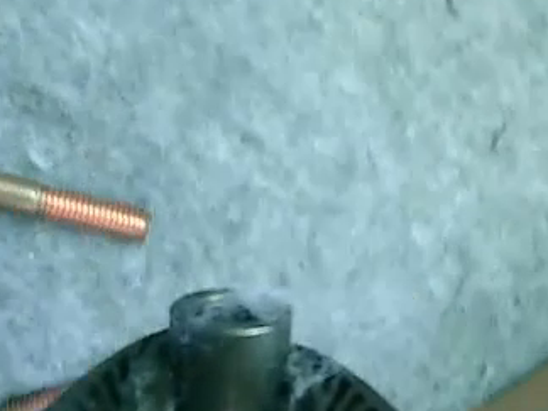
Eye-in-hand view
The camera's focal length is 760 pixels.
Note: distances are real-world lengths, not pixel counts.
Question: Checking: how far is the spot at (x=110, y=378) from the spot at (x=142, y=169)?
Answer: roughly 0.101m

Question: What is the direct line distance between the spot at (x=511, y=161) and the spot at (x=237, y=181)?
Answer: Approximately 0.081m.

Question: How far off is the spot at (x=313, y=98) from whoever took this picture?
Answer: Roughly 0.209m.

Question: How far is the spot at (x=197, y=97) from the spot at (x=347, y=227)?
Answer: Somewhere around 0.055m.

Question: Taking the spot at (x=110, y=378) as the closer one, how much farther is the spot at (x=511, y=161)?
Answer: 0.115m.

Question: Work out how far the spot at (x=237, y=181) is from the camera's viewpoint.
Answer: Roughly 0.207m from the viewpoint.

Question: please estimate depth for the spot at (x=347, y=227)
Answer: Depth: 0.215m.

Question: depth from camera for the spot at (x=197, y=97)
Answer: It's about 0.203m away.

